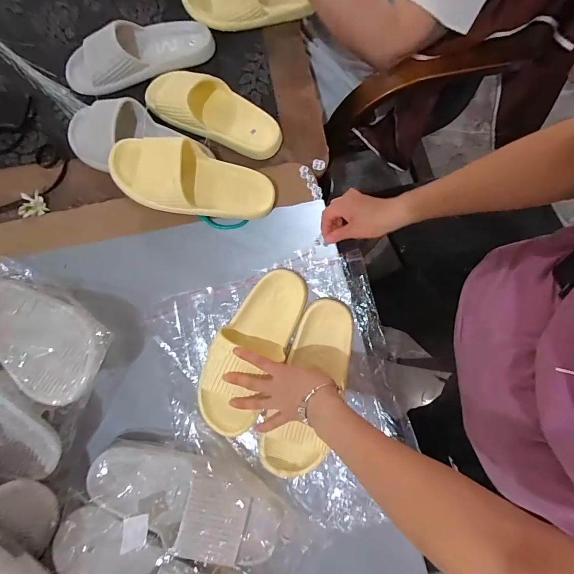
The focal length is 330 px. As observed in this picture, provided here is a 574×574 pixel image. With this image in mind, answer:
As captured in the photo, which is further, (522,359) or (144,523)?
(144,523)

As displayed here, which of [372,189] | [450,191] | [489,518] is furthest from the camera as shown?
[372,189]

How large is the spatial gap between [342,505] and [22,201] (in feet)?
2.29

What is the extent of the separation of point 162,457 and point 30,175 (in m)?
0.53

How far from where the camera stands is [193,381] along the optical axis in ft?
1.65

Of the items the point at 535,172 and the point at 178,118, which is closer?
the point at 535,172

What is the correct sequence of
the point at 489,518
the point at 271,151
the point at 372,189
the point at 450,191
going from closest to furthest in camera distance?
the point at 489,518, the point at 450,191, the point at 271,151, the point at 372,189

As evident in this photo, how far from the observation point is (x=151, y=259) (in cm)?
54.5

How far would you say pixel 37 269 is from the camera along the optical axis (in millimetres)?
532

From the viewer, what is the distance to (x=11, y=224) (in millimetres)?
555

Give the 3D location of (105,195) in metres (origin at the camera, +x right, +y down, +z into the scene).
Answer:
(-0.309, -0.156, 0.564)

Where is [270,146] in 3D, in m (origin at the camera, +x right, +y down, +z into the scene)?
(-0.028, -0.240, 0.567)

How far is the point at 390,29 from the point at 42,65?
25.57 inches

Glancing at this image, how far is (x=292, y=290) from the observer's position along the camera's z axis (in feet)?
1.69

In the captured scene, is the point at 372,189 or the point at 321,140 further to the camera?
the point at 372,189

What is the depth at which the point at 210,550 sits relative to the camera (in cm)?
40.7

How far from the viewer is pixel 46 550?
448mm

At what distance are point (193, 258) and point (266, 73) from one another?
14.93 inches

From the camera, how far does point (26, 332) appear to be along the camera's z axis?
1.466 ft

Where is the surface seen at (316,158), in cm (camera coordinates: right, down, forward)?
(5.2, -23.0, 59.6)

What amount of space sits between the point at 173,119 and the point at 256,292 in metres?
0.35

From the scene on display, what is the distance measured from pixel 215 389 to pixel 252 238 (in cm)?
24.8

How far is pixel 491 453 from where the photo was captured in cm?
37.7
